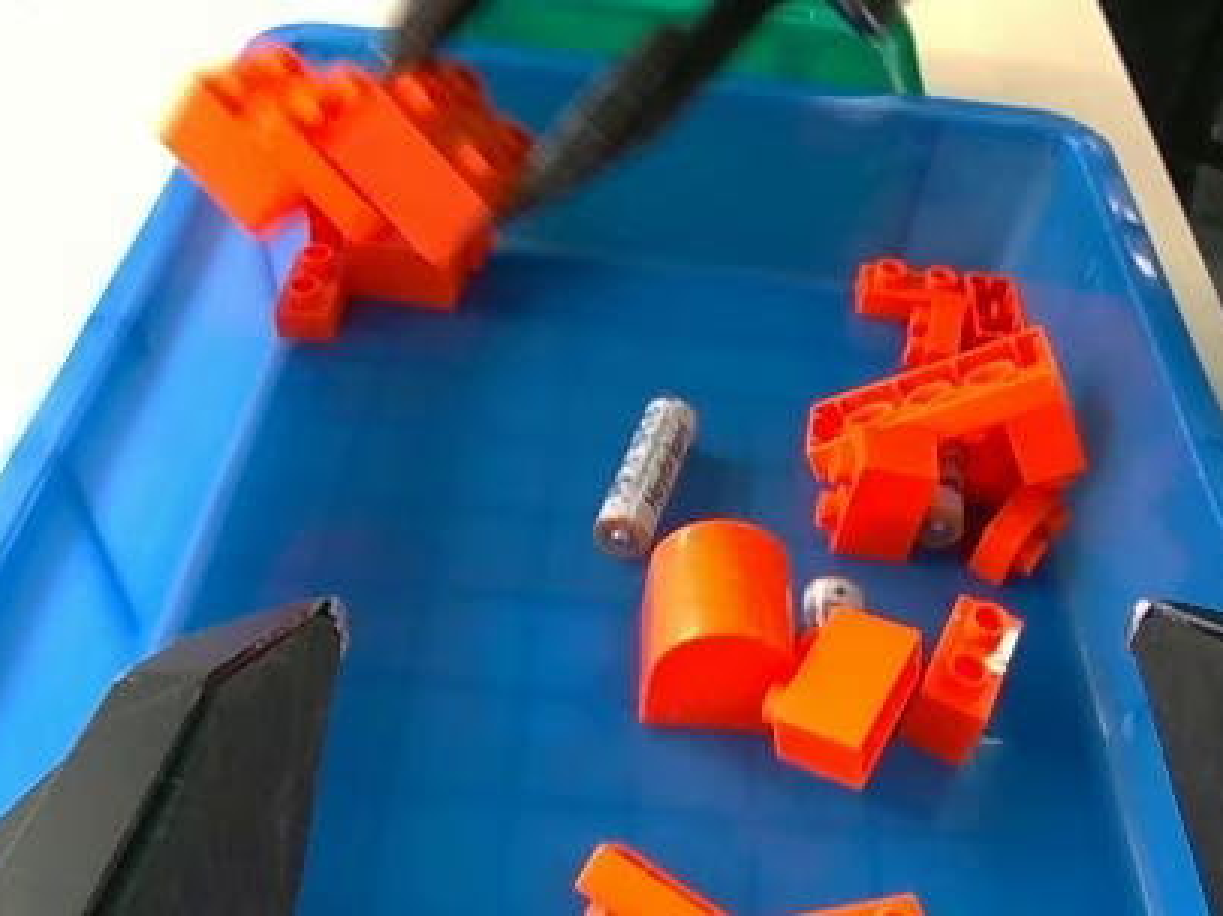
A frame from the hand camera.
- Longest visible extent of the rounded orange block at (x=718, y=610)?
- 4.1 cm
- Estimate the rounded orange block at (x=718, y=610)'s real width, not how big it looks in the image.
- 2.9 cm
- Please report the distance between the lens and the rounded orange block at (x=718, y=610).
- 22.7 cm
